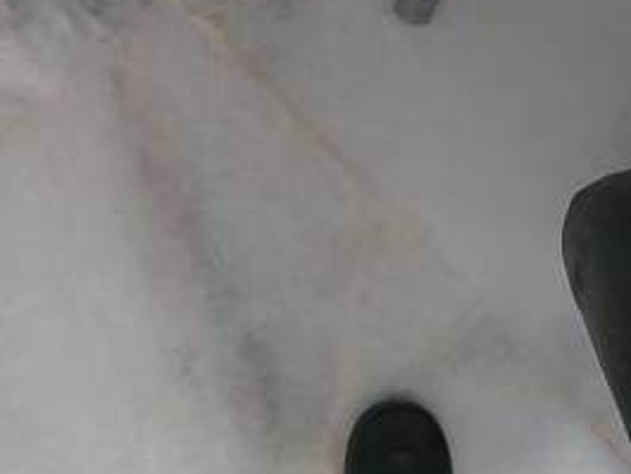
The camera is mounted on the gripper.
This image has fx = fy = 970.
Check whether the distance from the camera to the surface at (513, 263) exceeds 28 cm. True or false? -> true
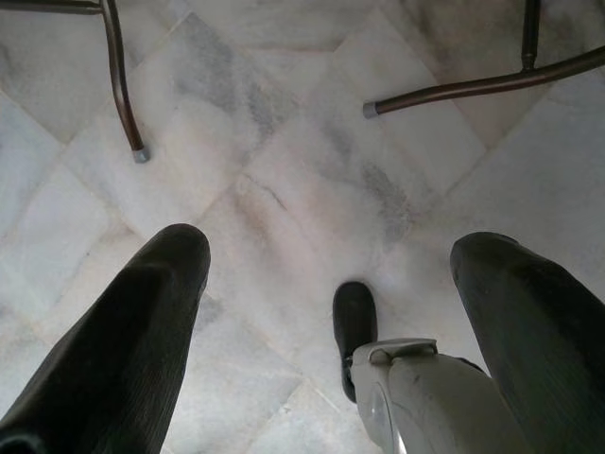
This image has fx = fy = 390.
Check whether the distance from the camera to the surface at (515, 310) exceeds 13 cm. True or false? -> false
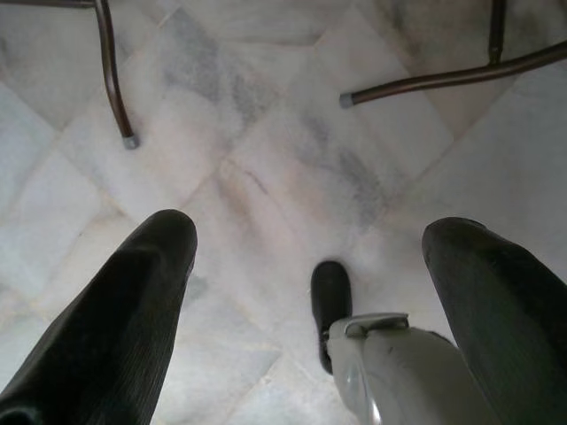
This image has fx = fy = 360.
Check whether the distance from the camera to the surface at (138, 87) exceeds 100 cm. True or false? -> false
